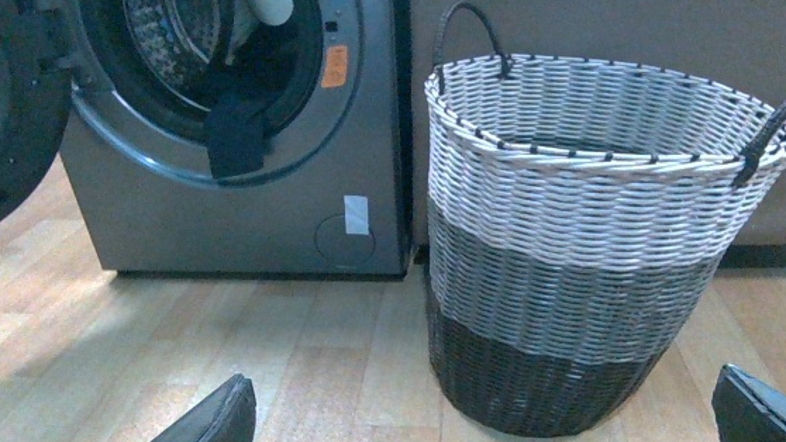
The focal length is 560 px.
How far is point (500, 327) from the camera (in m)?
0.678
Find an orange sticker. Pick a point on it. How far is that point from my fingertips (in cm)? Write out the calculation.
Where the fingertips would meet: at (468, 384), depth ≈ 10.0 cm
Orange sticker: at (337, 54), depth ≈ 81.4 cm
Ahead = object depth − fingertip depth = 81.4 − 10.0 = 71.4 cm
Right of the fingertips ≈ -13.5 cm
Down from the fingertips ≈ -32.1 cm
Straight-line distance = √(ahead² + right² + down²) = √(71.4² + (-13.5)² + (-32.1)²) = 79.4 cm
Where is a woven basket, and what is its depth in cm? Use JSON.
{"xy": [585, 290], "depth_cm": 61.5}
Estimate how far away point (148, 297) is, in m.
1.050
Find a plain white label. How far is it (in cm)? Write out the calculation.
Position in the image: (357, 203)
Edges: (356, 196), (356, 234)
Size in pixels = 234 − 196 = 38 px
True size ≈ 6.6 cm
Depth = focal length × true size / size in pixels = 560 × 6.6 / 38 = 97.3 cm
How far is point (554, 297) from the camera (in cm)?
63.1
